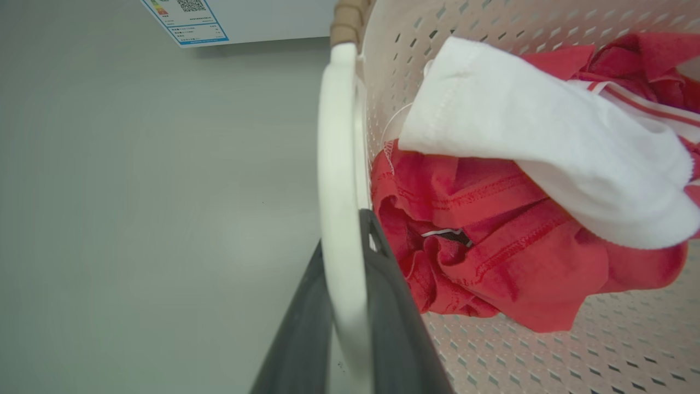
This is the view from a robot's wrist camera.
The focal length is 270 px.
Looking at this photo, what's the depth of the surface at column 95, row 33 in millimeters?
366 millimetres.

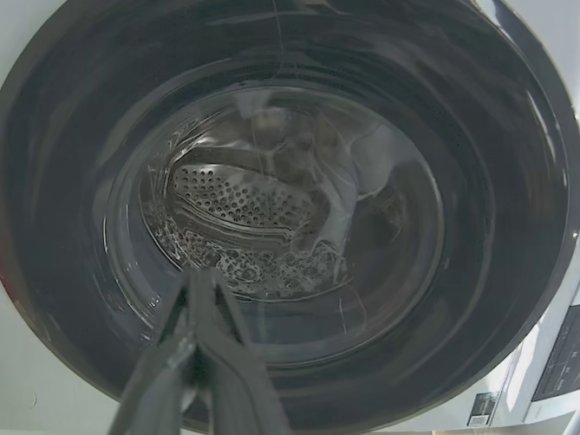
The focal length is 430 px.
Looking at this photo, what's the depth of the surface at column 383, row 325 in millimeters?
437 millimetres.

